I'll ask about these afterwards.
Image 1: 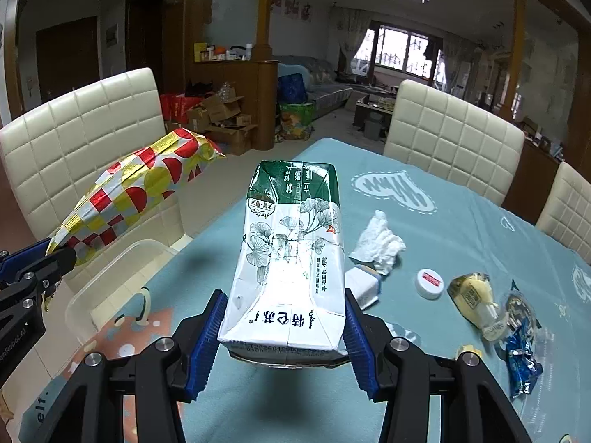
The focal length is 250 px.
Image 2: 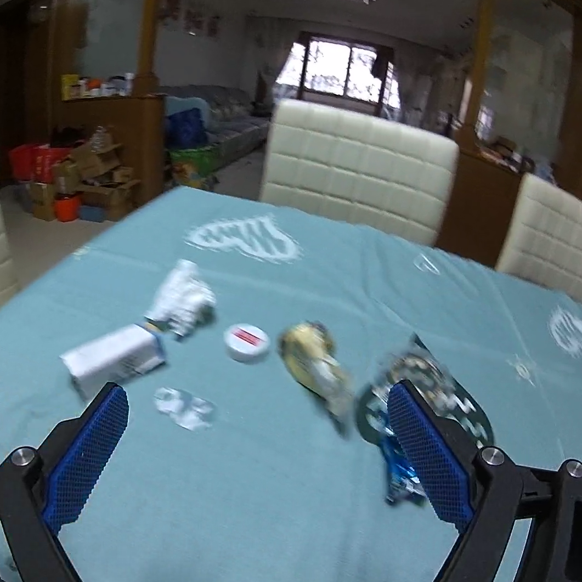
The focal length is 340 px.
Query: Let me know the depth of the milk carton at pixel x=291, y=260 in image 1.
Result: 4.6 in.
